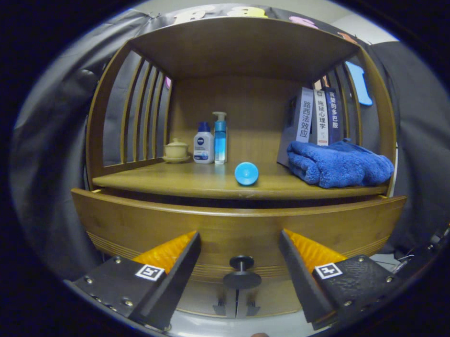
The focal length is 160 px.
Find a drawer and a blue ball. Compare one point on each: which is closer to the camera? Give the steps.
Drawer: pixel (238, 226), depth: about 14.1 cm
Blue ball: pixel (246, 173), depth: about 20.6 cm
Compare the depths: 14.1 < 20.6
Closer: drawer
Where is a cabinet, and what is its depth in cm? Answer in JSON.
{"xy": [238, 140], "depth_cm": 52.7}
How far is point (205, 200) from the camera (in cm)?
19.1
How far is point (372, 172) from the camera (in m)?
0.178
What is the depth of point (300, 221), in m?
0.144
